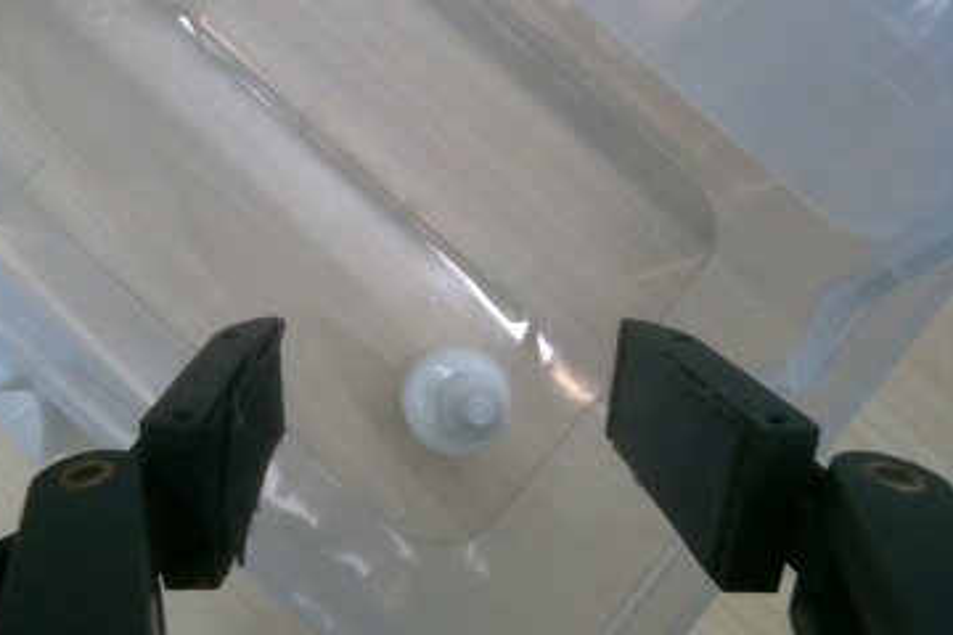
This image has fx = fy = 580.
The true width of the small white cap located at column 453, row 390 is 40 millimetres.
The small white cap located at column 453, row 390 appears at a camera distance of 216 millimetres.
